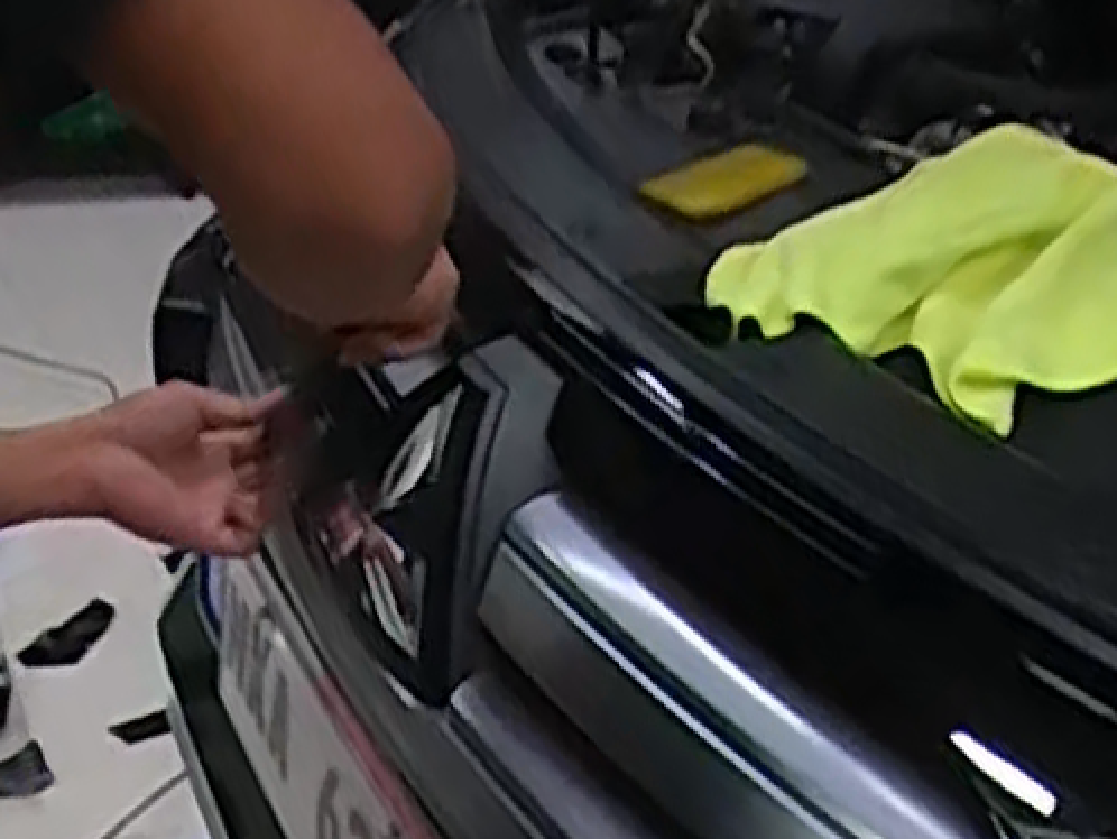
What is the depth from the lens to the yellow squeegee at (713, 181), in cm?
106.2
